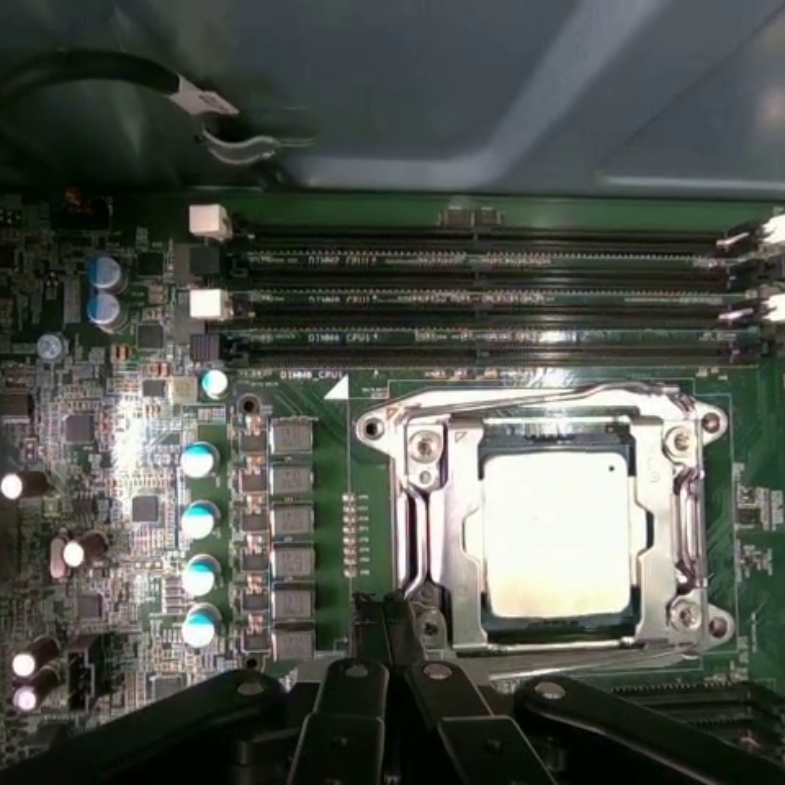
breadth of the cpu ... 3.9 centimetres
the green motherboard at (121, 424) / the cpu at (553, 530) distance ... 11.5 centimetres
